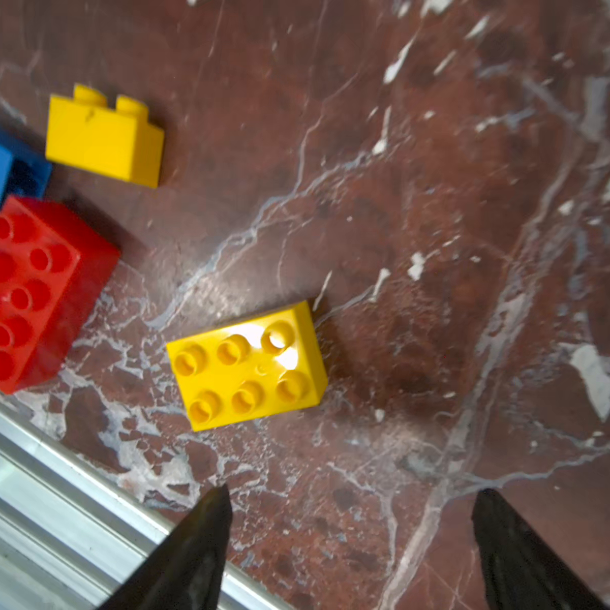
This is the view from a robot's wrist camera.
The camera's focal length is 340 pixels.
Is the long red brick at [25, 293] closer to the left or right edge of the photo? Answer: Left
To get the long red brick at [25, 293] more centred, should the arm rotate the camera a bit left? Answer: Yes
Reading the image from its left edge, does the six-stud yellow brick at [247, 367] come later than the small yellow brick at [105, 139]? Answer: Yes
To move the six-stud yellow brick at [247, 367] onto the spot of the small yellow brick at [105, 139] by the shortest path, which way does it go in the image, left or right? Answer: Left
